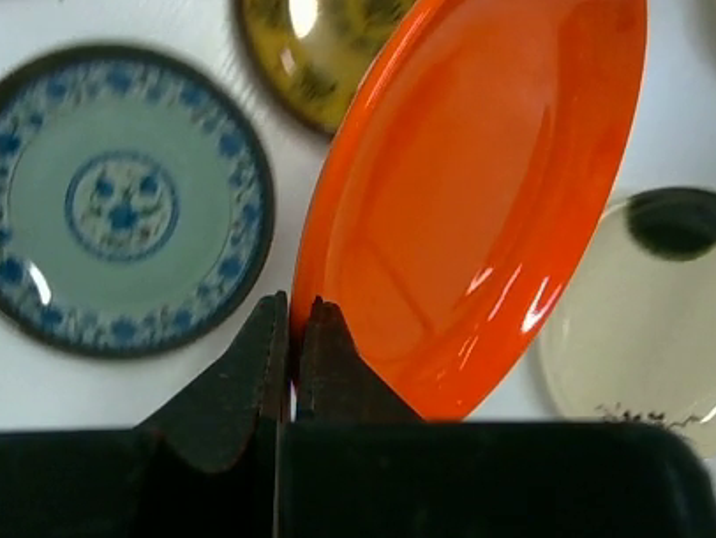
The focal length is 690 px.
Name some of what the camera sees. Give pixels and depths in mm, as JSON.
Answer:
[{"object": "blue-grey plate", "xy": [110, 198], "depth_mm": 329}]

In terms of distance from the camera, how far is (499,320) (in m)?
0.222

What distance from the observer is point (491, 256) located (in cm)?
21.4

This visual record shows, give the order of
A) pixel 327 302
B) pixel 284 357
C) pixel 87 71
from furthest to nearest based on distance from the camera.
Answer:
pixel 87 71
pixel 327 302
pixel 284 357

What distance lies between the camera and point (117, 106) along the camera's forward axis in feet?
1.062

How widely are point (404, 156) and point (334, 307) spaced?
45 millimetres

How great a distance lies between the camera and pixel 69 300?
330 millimetres

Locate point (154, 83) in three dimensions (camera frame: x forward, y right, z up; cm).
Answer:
(32.2, -9.7, 8.8)

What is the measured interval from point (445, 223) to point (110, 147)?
0.666ft

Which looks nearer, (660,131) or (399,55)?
(399,55)

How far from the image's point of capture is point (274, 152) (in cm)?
34.2

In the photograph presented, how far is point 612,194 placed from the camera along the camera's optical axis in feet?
1.225

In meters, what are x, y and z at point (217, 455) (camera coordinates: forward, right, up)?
(0.071, -0.014, -0.019)

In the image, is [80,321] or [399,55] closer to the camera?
[399,55]

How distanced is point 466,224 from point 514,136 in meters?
0.028

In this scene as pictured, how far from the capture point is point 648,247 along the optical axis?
0.379m

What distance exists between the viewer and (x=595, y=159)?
8.59 inches

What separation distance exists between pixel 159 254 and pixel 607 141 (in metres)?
0.215
